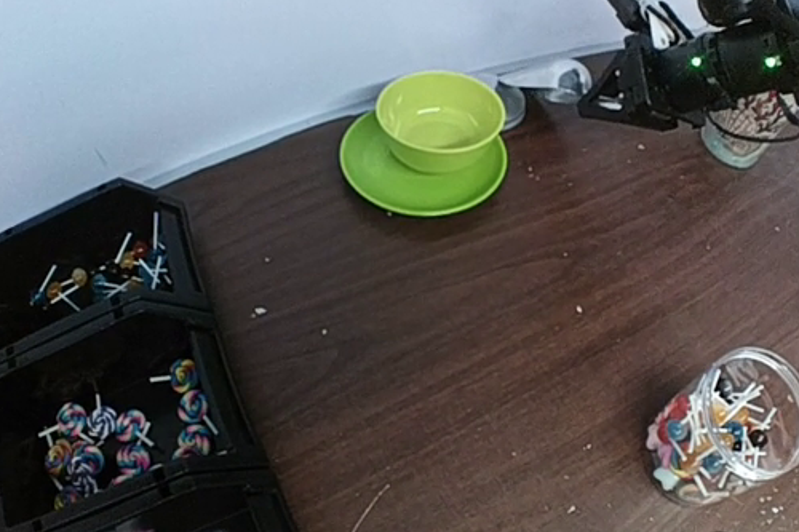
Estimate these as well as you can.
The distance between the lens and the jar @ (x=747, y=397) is 33.0cm.
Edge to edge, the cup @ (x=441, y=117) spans 10.9cm.
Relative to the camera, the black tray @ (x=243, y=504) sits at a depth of 31.0cm.
